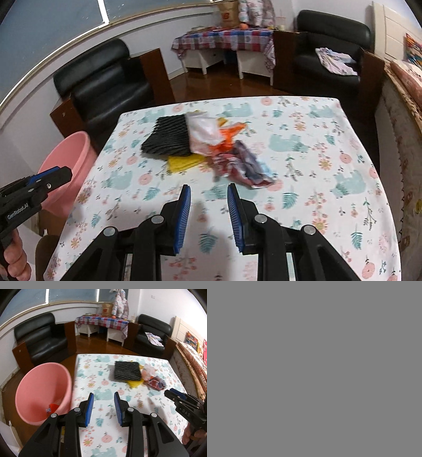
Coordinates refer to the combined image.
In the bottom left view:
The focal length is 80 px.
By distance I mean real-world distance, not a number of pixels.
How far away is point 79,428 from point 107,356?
292 mm

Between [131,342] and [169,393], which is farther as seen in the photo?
[131,342]

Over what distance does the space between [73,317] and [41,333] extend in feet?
3.293

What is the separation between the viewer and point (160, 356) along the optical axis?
3.640 ft

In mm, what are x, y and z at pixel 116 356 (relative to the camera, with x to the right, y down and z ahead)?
(55, -78, 348)

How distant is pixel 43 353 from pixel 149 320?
2020 millimetres

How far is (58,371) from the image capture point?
0.825ft

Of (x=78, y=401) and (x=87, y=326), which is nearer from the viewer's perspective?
(x=78, y=401)

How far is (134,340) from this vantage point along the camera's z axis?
1.254 metres

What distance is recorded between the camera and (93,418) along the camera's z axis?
175mm

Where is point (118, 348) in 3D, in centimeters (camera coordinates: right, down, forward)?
(29.7, -51.7, 149.9)

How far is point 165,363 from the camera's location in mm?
372

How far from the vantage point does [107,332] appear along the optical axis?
1.514 m

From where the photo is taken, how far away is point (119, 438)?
0.461ft

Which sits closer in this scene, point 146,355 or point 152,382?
point 152,382

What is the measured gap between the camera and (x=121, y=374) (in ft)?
0.828

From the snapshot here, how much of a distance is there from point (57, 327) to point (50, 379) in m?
1.038
